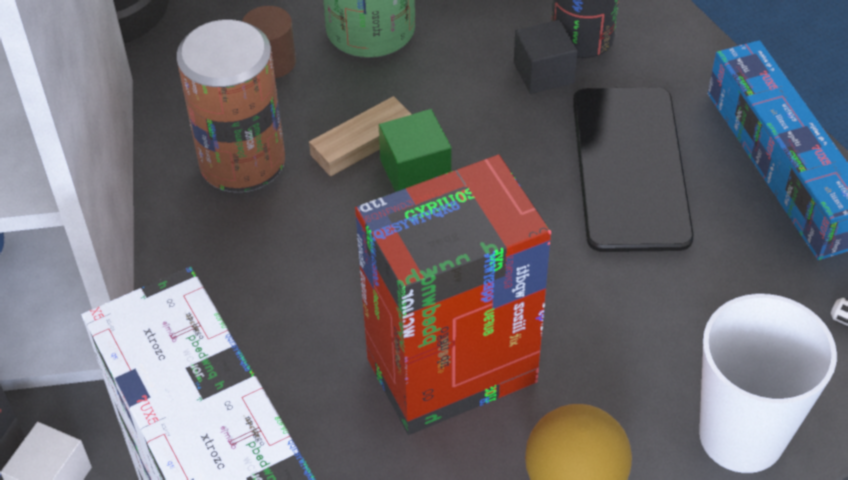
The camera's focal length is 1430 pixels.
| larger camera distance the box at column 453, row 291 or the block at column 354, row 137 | the block |
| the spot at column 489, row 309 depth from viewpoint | 88 cm |
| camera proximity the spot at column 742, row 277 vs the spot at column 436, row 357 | the spot at column 436, row 357 |
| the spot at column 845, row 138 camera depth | 211 cm |
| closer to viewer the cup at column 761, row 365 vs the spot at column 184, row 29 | the cup at column 761, row 365 |
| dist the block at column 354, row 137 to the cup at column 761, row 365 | 36 cm |
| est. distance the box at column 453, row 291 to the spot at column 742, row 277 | 28 cm |
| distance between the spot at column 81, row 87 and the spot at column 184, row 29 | 31 cm |
